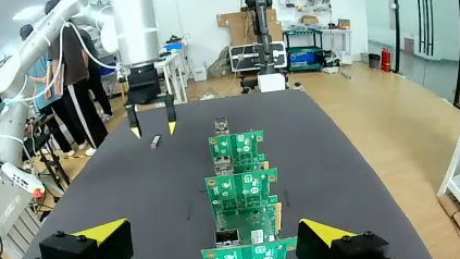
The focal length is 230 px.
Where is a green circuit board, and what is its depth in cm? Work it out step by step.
Pixel: (235, 155)
Edge pixels: (211, 156), (258, 150)
Apparent span = √((258 - 211)² + (156 - 150)²) = 47 px
True span ≈ 5.7 cm
Depth = focal length × true span / apparent span = 230 × 5.7 / 47 = 27.9 cm
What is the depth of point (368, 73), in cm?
321.0
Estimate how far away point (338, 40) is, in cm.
366.2
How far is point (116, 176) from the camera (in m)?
0.490
